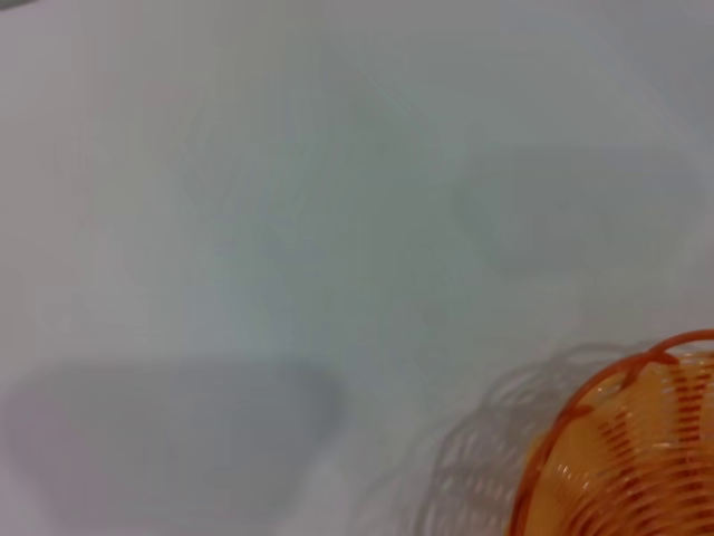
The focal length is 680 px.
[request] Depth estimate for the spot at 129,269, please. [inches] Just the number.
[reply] 9.4
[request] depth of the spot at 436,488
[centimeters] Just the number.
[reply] 22.2
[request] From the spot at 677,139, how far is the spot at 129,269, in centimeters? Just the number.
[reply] 24.1
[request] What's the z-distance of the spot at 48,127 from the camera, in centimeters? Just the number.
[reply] 25.7
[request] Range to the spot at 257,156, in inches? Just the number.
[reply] 10.5
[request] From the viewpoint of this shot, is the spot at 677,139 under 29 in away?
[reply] Yes
